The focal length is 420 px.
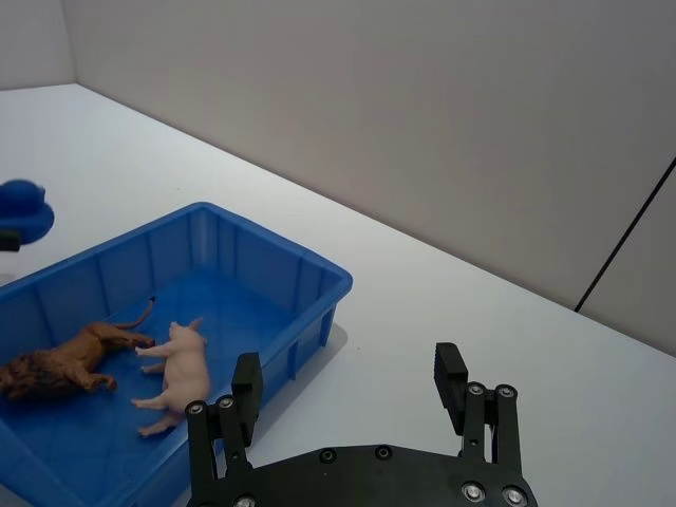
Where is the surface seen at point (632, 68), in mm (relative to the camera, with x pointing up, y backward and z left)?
(168, -373, -268)

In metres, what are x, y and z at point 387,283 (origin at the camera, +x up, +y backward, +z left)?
(-0.034, -0.470, -0.058)

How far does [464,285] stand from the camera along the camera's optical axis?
0.489 metres

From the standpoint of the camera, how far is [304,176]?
62.6 cm

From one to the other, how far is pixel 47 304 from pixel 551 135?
481 mm

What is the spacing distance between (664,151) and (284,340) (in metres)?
0.389

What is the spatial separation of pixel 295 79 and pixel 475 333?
15.86 inches

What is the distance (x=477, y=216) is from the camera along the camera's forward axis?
50.8cm

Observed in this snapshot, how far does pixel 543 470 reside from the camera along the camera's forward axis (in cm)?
31.1

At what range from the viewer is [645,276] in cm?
43.6

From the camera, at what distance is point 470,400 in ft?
0.472

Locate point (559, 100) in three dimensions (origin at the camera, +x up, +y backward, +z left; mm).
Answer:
(154, -413, -224)

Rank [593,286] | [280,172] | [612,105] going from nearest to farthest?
[612,105] → [593,286] → [280,172]

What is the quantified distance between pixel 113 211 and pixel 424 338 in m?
0.390

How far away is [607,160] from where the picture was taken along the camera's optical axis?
41.2cm

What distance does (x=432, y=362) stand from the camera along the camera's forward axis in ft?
1.257

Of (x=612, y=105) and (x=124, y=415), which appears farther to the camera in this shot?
(x=612, y=105)

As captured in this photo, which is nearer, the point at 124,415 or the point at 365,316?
the point at 124,415

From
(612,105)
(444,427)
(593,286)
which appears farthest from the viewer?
(593,286)

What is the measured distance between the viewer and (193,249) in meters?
0.416

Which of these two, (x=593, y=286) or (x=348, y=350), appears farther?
(x=593, y=286)

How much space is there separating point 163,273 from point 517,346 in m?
0.356

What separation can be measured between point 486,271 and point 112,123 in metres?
0.642
